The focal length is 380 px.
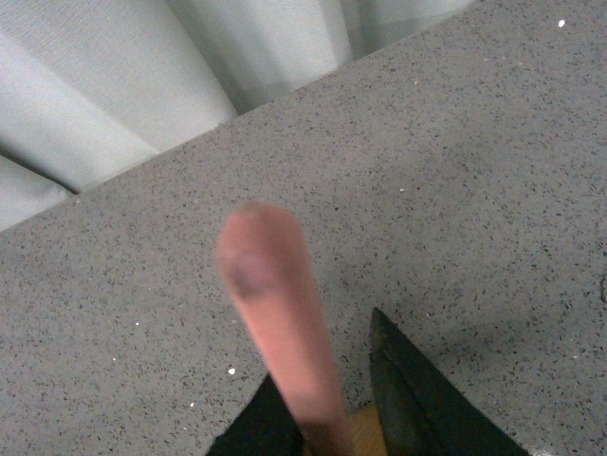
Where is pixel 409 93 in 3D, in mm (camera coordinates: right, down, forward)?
(77, -102, 275)

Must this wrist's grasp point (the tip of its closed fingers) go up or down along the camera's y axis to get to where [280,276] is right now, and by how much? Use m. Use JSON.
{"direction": "up", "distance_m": 0.016}

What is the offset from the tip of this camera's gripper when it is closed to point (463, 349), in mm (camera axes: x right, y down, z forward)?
(83, 44, 113)

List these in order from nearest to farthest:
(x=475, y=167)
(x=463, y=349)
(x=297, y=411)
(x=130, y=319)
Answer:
(x=297, y=411) → (x=463, y=349) → (x=475, y=167) → (x=130, y=319)

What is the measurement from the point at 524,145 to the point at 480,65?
0.233 feet

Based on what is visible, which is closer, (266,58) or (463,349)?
(463,349)

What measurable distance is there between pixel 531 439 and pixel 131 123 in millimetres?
322

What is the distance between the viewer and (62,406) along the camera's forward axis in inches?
10.77

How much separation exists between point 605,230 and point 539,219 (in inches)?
1.32

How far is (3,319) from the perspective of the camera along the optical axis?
1.029 ft

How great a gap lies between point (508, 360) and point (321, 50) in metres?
0.241

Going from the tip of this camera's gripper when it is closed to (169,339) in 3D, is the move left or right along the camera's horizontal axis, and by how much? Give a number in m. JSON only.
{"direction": "left", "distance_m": 0.103}

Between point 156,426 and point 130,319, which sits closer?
point 156,426

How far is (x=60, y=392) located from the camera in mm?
278

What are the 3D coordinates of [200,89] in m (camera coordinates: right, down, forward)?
(-0.078, -0.108, 0.284)

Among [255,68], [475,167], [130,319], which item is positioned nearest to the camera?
[475,167]

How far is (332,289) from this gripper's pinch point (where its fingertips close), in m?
0.146

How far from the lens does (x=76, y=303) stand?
0.979 feet

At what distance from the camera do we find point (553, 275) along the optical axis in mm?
212

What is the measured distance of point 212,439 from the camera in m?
0.237

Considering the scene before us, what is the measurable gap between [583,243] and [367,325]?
13.2 cm

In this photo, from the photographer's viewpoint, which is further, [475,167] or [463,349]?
[475,167]

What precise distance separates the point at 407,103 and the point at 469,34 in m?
0.071

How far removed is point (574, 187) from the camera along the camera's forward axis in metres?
0.224

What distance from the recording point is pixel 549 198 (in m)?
0.226

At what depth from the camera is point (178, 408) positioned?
249mm

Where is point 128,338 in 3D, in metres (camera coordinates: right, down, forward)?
(-0.128, 0.078, 0.276)
